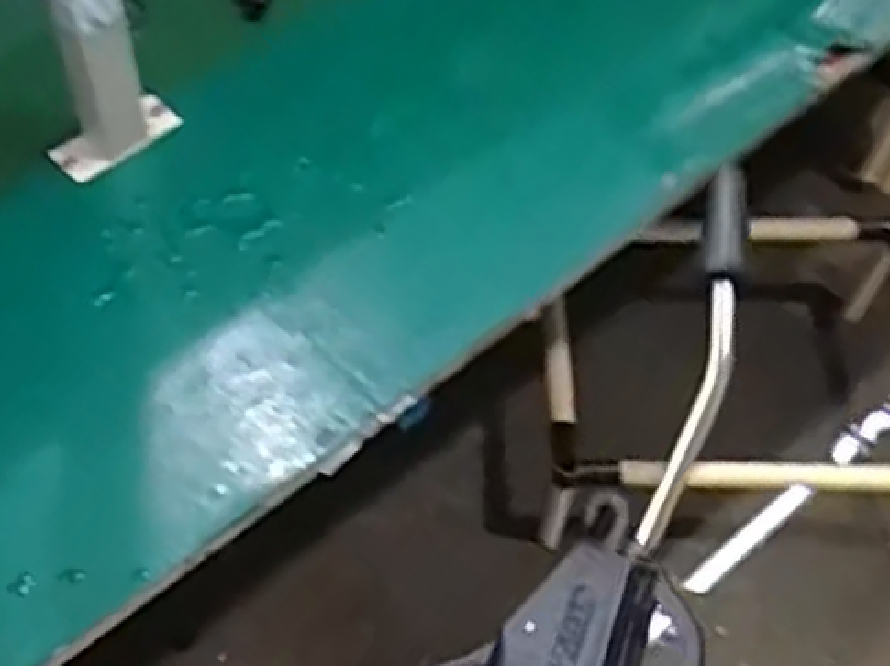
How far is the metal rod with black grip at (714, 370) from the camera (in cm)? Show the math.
Edge pixels: (737, 163), (653, 553)
True size: about 10.4 cm
Apparent size = sqrt((737 - 653)^2 + (553 - 163)^2) = 399 px
Focal length: about 1160 px
Distance = focal length * true size / apparent size = 1160 * 10.4 / 399 = 30.2 cm
